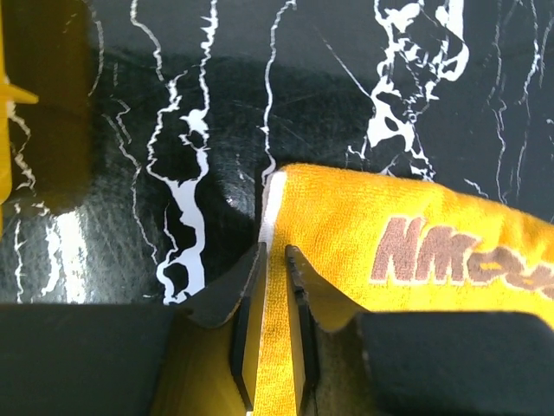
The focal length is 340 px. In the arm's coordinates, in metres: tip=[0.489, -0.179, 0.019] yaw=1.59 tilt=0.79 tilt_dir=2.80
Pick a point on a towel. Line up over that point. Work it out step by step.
Towel: pixel (404, 244)
Spot straight below the gripper: (273, 254)
Offset right in the image ≈ 0.068 m
Offset up in the image ≈ 0.000 m
Image right, in the arm's axes = (cos(yaw), sin(yaw)) = (cos(1.59), sin(1.59)) = (-0.019, 1.000)
Image up, in the arm's axes = (-sin(yaw), cos(yaw)) = (-1.000, -0.019)
Move = offset right × image right + offset up × image up = 0.068 × (-0.019, 1.000) + 0.000 × (-1.000, -0.019) = (-0.001, 0.068) m
New position = tip + move = (0.489, -0.179) + (-0.001, 0.068) = (0.488, -0.111) m
Distance to move = √((-0.001)² + 0.068²) = 0.068 m
Lined up before the move (within 0.02 m)? 0.068 ≥ 0.02, so no
